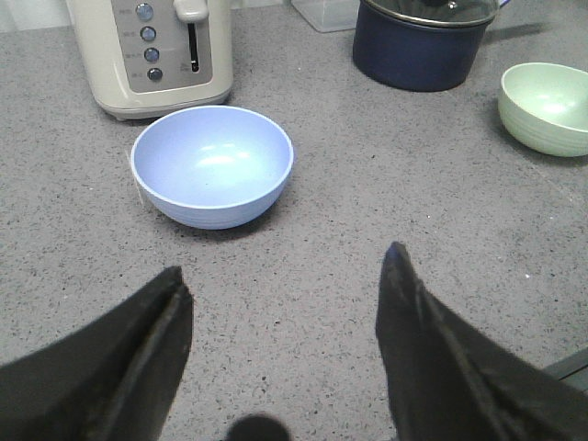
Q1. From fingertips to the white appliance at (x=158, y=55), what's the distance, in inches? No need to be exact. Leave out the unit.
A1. 15

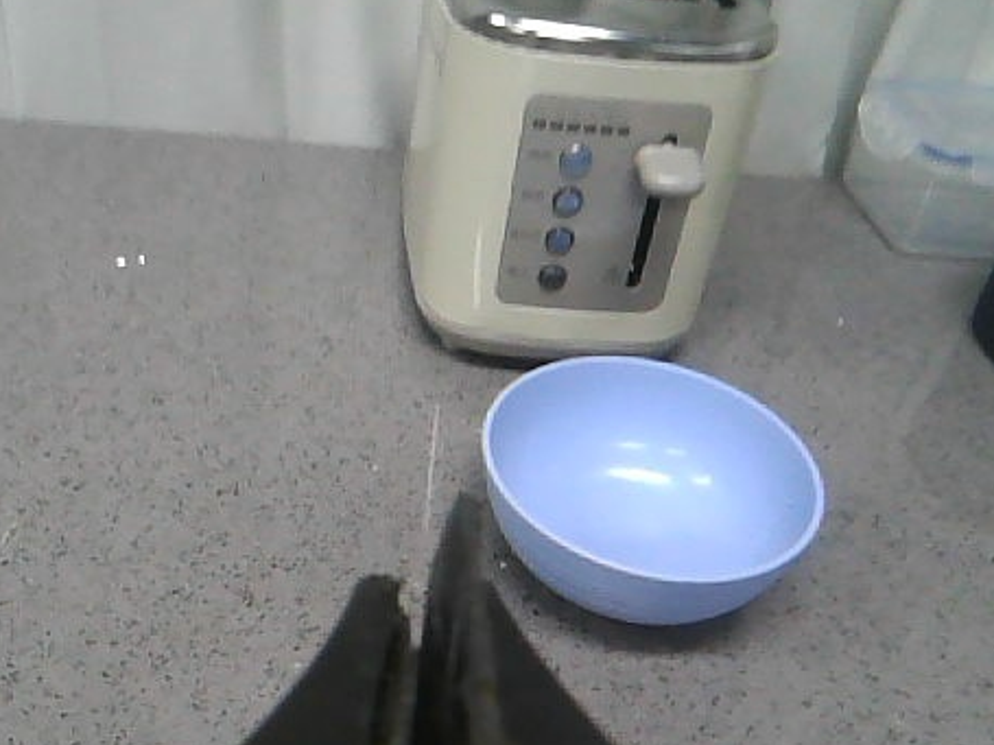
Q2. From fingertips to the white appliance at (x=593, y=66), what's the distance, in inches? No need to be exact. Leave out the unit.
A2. 15

